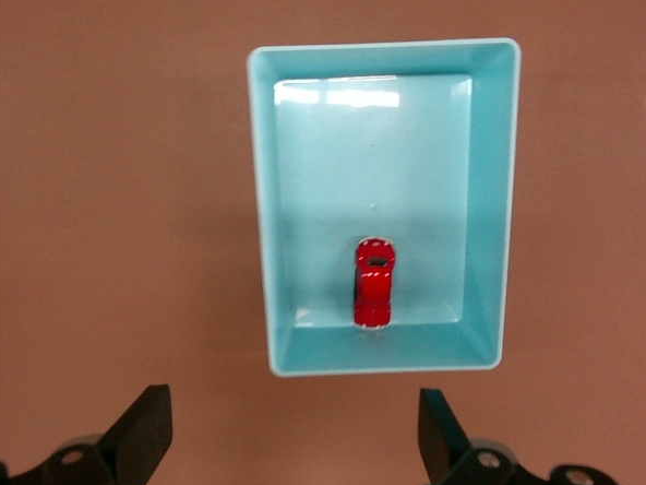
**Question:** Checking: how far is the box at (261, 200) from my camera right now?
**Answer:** 16.2 inches

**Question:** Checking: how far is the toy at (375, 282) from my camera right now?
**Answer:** 18.3 inches

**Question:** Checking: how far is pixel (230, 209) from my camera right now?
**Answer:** 19.9 inches

